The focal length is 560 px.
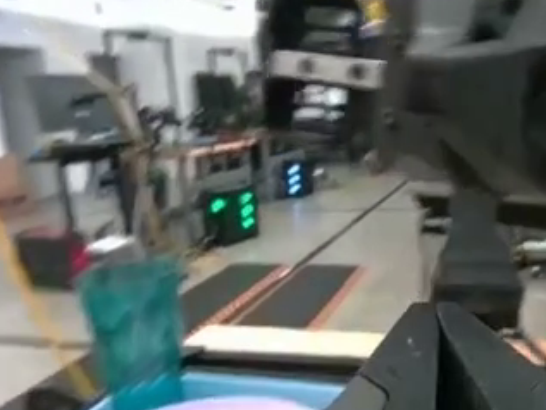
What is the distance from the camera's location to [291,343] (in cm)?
70.1

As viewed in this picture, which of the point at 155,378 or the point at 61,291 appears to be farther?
the point at 61,291

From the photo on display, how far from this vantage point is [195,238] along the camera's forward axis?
15.428 feet

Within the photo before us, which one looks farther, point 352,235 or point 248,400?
point 352,235

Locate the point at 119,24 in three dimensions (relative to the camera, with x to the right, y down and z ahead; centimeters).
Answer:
(-134.8, -162.8, 554.6)

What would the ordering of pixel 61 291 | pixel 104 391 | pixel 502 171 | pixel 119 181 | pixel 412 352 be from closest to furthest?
pixel 412 352 → pixel 502 171 → pixel 104 391 → pixel 61 291 → pixel 119 181

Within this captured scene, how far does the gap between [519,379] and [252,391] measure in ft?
1.780

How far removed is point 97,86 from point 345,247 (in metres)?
2.148

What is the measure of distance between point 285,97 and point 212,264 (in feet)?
13.395

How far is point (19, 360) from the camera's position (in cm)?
291.3

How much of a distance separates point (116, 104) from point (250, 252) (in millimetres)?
1463

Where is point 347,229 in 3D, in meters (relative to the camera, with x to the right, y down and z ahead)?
(0.648, 0.215, 4.812)

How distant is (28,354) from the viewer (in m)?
2.998

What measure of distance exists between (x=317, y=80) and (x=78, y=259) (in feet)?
13.090

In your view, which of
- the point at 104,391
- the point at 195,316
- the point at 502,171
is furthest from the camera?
the point at 195,316

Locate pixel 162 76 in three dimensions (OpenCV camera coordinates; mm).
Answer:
(-957, -1153, 5420)

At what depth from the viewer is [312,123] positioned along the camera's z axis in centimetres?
22.2

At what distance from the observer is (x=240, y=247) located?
4.709 m

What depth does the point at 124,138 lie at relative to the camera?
442.3 centimetres

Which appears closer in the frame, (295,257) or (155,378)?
(155,378)

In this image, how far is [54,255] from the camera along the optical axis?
4011 millimetres

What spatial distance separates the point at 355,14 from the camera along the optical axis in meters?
0.209

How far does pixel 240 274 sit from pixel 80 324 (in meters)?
1.044
